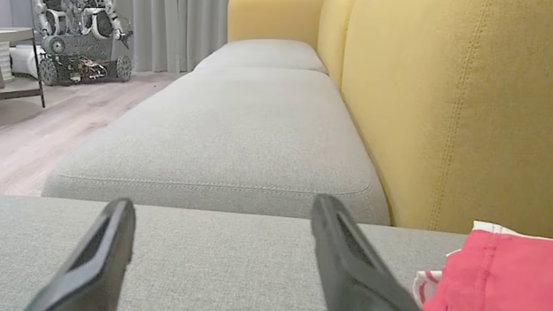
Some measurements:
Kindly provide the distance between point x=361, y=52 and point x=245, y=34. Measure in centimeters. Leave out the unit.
192
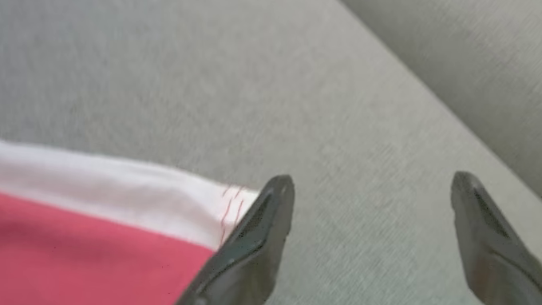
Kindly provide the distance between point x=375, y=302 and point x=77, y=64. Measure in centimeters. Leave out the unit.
18
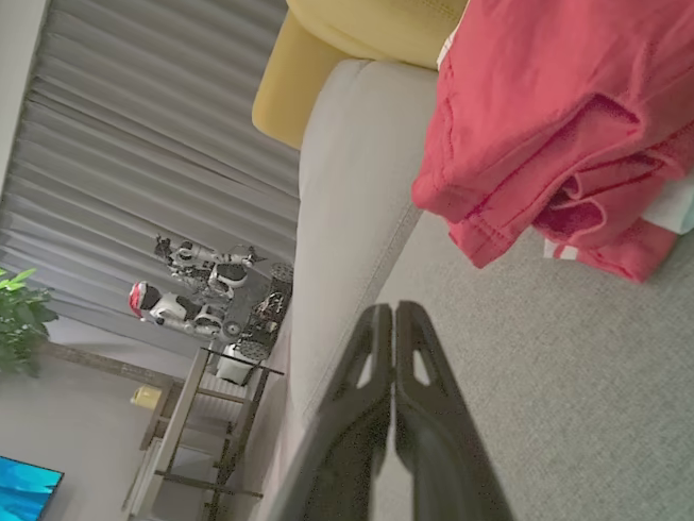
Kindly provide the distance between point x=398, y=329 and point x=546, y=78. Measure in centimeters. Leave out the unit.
13
